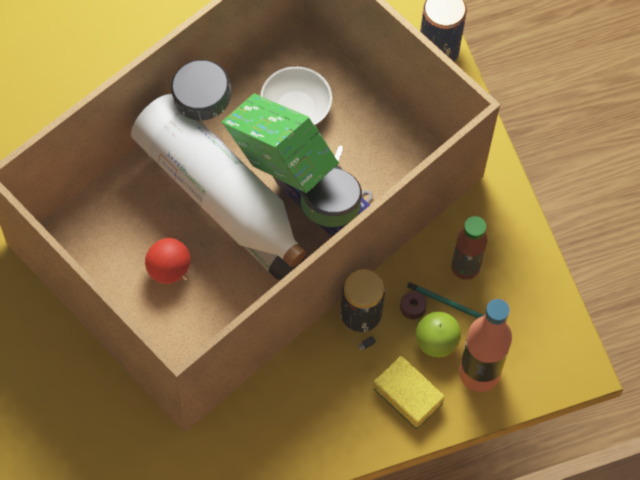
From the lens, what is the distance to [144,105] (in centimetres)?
255.0

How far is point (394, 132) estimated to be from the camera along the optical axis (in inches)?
104.42

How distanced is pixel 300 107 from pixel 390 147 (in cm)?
15.2

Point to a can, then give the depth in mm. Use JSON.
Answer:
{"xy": [333, 199], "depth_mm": 2433}

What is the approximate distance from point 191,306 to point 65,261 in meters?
0.27

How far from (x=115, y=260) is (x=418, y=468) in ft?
2.83

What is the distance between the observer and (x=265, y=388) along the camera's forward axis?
2473mm

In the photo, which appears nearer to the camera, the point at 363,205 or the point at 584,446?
the point at 363,205

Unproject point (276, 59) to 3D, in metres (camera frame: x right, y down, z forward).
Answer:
(-0.068, -0.281, 2.703)

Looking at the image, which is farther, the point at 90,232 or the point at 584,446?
the point at 584,446

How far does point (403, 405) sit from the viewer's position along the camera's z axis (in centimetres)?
243.4

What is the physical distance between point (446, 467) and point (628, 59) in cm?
95.6

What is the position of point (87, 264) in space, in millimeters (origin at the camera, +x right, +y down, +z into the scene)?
(-341, 36, 2546)

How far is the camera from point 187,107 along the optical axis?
2470 mm

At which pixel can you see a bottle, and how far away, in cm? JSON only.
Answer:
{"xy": [486, 348], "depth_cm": 234.3}

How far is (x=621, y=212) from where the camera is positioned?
3.38 meters

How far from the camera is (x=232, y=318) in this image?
8.250 feet

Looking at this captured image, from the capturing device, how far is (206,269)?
2547 millimetres
